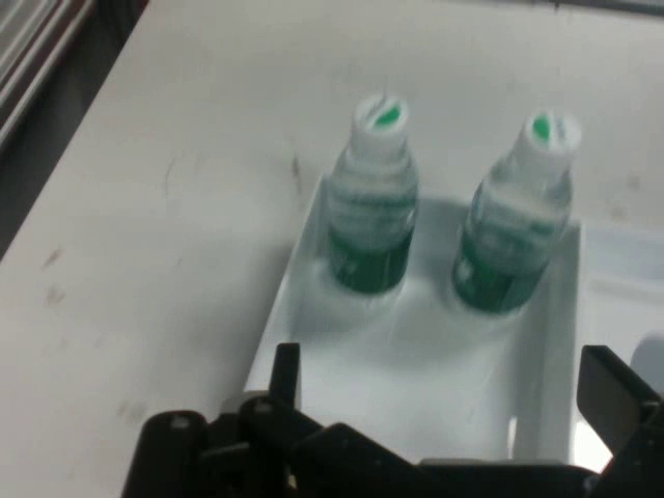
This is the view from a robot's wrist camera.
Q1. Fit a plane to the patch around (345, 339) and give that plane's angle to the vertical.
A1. 89°

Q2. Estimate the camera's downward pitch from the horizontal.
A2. 57°

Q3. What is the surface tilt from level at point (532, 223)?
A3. 81°

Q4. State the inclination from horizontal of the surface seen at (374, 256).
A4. 86°

